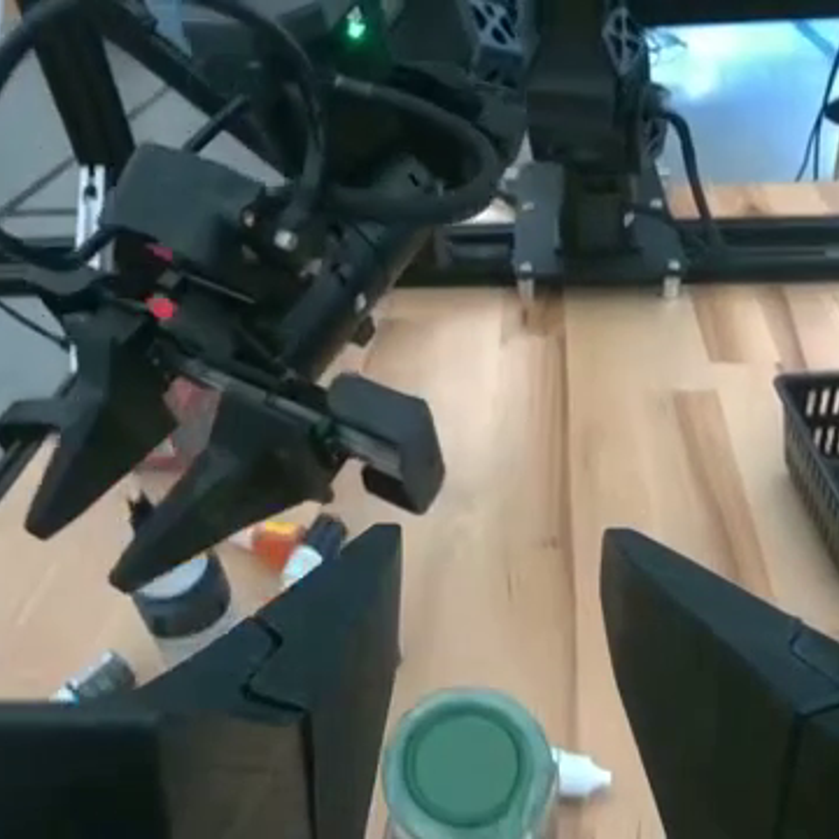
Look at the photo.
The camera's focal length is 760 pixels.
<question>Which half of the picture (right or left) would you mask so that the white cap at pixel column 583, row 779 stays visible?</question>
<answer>Left</answer>
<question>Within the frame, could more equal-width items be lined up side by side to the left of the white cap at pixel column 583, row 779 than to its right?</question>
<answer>Yes</answer>
